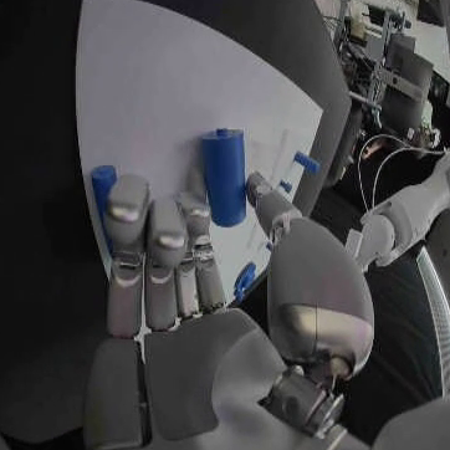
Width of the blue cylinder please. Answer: 3.4 cm.
